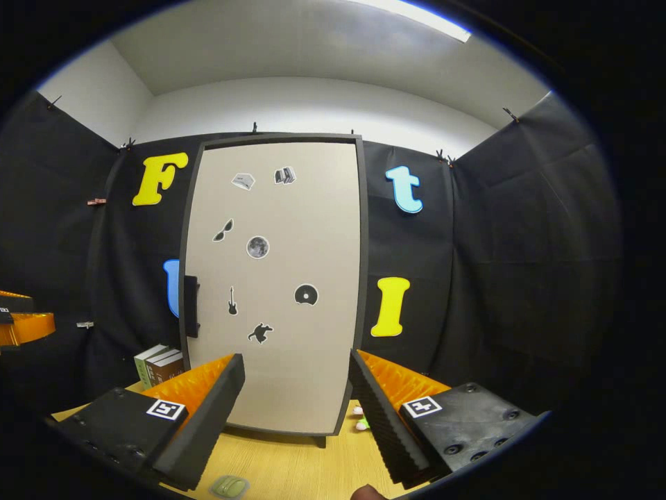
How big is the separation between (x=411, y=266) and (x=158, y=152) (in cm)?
76.0

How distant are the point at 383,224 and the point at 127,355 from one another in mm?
810

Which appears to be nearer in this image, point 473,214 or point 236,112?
point 473,214

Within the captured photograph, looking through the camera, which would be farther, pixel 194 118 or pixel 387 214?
pixel 194 118

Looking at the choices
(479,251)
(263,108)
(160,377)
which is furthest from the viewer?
(263,108)

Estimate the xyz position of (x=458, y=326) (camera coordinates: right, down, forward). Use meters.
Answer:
(0.265, 0.171, 0.385)

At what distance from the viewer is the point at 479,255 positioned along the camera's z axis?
372 mm

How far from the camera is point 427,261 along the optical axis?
435 mm

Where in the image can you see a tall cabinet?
(272,285)

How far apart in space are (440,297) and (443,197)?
0.250 m

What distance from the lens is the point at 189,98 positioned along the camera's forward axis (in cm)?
59.9

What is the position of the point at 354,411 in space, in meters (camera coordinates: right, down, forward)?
(0.048, 0.271, 0.254)

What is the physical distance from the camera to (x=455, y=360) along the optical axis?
1.178ft

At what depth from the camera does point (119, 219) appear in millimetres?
410

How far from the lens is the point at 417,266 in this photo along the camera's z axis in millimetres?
429

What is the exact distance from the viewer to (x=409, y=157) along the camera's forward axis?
0.472 metres

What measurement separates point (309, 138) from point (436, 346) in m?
0.496

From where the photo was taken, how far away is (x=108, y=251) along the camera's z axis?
38.8 cm
